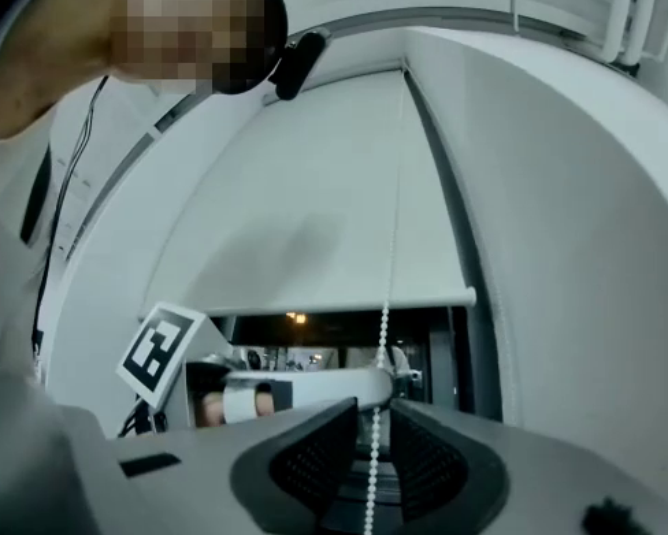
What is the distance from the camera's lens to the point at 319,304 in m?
0.27

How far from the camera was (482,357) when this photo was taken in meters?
0.19

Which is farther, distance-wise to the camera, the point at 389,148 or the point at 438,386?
the point at 389,148

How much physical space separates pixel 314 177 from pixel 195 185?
50.8cm

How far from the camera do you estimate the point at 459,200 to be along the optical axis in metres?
0.31

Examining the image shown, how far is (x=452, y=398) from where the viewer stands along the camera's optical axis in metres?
0.21

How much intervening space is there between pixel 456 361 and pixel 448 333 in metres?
0.04

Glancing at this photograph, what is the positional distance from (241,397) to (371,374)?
0.08 metres

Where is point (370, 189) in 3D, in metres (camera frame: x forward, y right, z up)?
(0.352, 0.060, 0.138)

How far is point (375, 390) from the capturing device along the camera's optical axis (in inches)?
4.26

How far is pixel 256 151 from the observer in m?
0.64

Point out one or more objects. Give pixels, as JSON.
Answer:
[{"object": "chain", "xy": [381, 355]}]

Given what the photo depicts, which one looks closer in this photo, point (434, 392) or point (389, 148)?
point (434, 392)

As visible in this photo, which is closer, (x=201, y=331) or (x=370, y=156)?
(x=201, y=331)

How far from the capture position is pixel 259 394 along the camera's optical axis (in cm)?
11.0

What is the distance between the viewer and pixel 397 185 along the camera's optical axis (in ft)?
1.11

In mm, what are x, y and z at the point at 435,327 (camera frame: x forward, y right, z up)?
(256, 141, -83)

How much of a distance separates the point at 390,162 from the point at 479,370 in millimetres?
386
